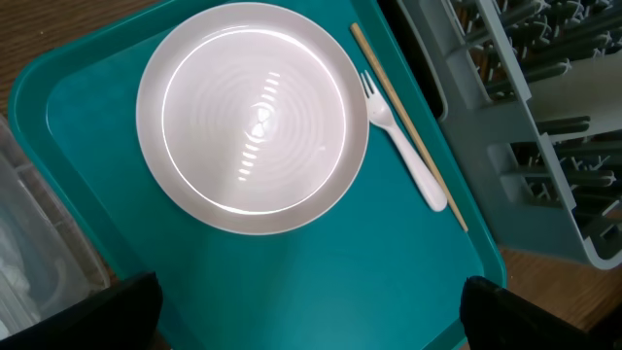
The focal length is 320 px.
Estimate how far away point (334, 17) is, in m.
0.289
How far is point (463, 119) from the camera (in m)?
0.285
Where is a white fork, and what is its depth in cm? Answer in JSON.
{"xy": [379, 111], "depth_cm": 29.7}
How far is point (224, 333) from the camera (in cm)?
27.3
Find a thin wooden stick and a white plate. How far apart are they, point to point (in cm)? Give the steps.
Thin wooden stick: pixel (355, 28), depth ≈ 28.9 cm
White plate: pixel (254, 125), depth ≈ 26.9 cm
Gap across the image ≈ 12.9 cm
Depth gap = 28.9 − 26.9 = 2.0 cm
Straight-line distance = √(gap across the image² + depth gap²) = √(12.9² + 2.0²) = 13.1 cm
